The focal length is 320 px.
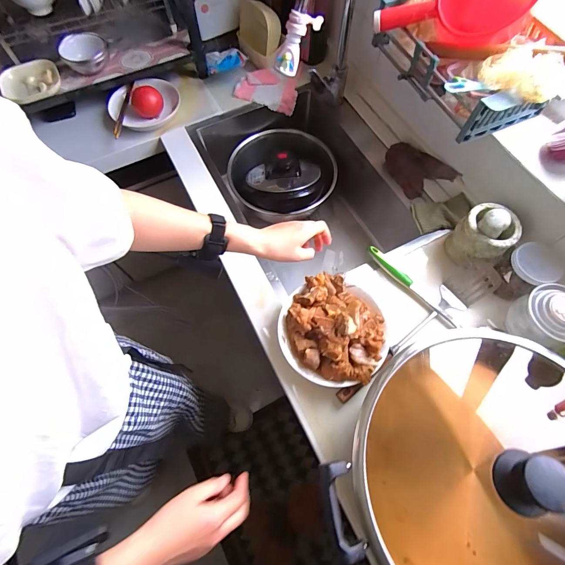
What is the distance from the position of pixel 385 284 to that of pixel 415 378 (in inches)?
8.14

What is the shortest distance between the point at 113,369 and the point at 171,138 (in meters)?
0.690

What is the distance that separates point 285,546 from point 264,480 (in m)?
0.223

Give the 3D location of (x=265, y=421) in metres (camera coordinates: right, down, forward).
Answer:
(-0.071, 0.591, 1.349)

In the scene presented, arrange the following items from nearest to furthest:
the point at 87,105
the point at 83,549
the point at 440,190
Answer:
the point at 83,549
the point at 440,190
the point at 87,105

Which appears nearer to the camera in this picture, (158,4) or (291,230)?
(291,230)

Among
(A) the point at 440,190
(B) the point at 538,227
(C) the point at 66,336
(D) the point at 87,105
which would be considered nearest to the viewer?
(C) the point at 66,336

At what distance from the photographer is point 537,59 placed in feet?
1.726

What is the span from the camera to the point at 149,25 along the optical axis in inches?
35.25

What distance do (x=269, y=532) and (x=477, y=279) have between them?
1.151 m

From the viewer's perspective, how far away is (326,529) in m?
1.150

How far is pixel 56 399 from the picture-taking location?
0.916ft

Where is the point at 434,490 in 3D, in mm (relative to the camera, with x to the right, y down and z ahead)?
(227, 310, 474)

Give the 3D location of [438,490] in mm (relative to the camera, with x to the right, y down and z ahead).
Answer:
(233, 310, 474)

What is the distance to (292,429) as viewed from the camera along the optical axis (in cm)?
132.5

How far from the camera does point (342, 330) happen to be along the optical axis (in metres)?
0.533

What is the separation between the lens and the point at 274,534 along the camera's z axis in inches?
45.87

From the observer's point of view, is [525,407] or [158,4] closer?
[525,407]

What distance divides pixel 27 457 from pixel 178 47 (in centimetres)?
99.4

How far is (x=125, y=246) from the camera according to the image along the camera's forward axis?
335 millimetres

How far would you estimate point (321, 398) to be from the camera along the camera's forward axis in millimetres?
592

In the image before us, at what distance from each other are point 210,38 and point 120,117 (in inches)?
14.74

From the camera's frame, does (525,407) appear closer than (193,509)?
No
